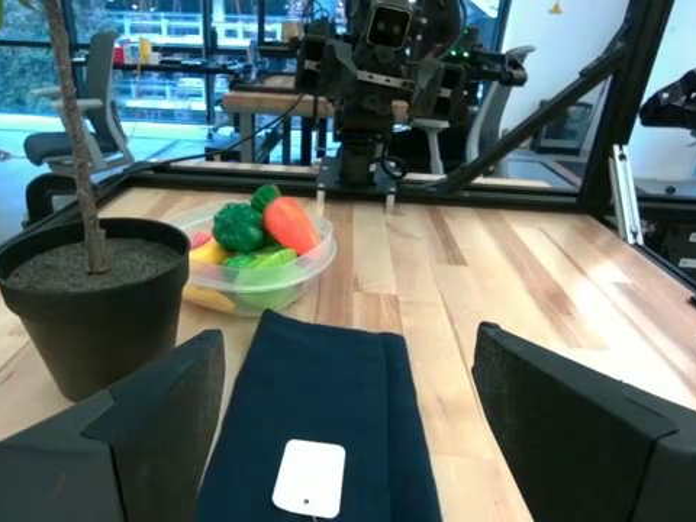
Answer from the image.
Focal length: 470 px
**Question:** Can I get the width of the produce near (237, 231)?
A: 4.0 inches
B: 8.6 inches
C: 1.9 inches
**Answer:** C

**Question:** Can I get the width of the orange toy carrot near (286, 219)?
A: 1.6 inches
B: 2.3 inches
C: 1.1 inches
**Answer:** A

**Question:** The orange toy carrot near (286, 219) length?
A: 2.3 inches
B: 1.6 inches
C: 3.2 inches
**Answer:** A

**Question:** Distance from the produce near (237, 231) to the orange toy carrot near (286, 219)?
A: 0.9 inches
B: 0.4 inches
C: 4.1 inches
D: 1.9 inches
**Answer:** D

